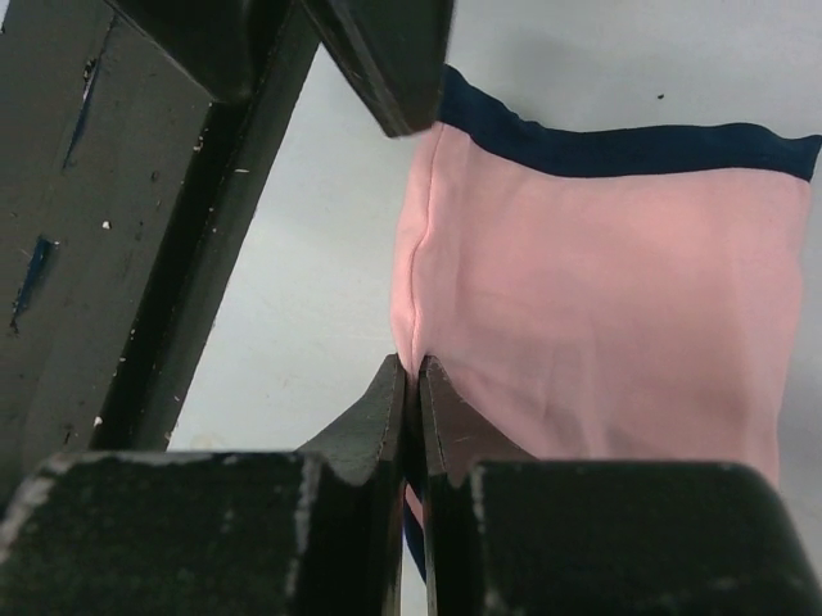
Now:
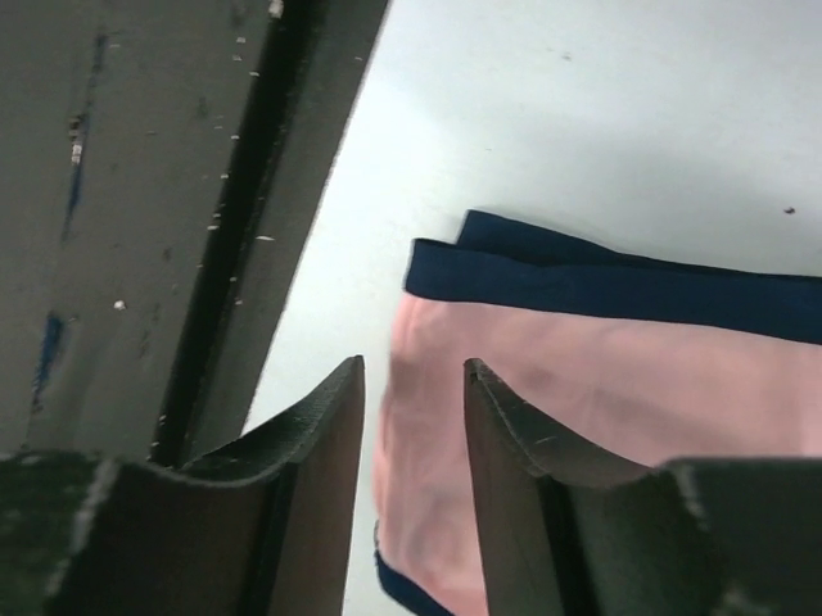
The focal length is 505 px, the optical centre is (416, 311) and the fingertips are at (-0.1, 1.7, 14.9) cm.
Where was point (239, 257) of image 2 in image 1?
[218, 190]
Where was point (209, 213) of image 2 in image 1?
[195, 136]
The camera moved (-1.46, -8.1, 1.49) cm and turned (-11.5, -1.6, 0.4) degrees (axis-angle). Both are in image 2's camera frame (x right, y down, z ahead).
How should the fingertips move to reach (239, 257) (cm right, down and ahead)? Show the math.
Match in image 1: (218, 190)
Lens distortion: small
Without the rotation = (218, 190) rotated by (11.5, 1.6, -0.4) degrees = (219, 79)
Parallax in y = 79 − 257 = -178 px
Pixels from centre = 79 − 311 = -232 px
Depth = (focal length × move down − pixels from centre × move ahead) ÷ parallax = (505 × (-8.1) − (-232) × 1.49) ÷ (-178) = (-4090.5 − (-345.68)) ÷ (-178) = -3744.82 ÷ (-178) = 21.0 cm
Right of the camera = (x − centre x) × depth ÷ focal length = (239 − 416) × 21.0 ÷ 505 = -7.4 cm
Down from the camera = (y − centre y) × depth ÷ focal length = (257 − 311) × 21.0 ÷ 505 = -2.2 cm
From the fingertips = (right, down, depth) − fingertips = (-7.4, -2.2, 21.0) − (-0.1, 1.7, 14.9) = (-7.3, -3.9, 6.1) cm
Would the fingertips close on that exact spot? no
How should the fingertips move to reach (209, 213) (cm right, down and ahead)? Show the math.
Match in image 1: (195, 136)
Lens distortion: small
Without the rotation = (195, 136) rotated by (11.5, 1.6, -0.4) degrees = (190, 17)
Parallax in y = 17 − 213 = -196 px
Pixels from centre = 17 − 311 = -294 px
Depth = (focal length × move down − pixels from centre × move ahead) ÷ parallax = (505 × (-8.1) − (-294) × 1.49) ÷ (-196) = (-4090.5 − (-438.06)) ÷ (-196) = -3652.44 ÷ (-196) = 18.6 cm
Right of the camera = (x − centre x) × depth ÷ focal length = (209 − 416) × 18.6 ÷ 505 = -7.6 cm
Down from the camera = (y − centre y) × depth ÷ focal length = (213 − 311) × 18.6 ÷ 505 = -3.6 cm
From the fingertips = (right, down, depth) − fingertips = (-7.6, -3.6, 18.6) − (-0.1, 1.7, 14.9) = (-7.5, -5.3, 3.7) cm
Would the fingertips close on that exact spot? no
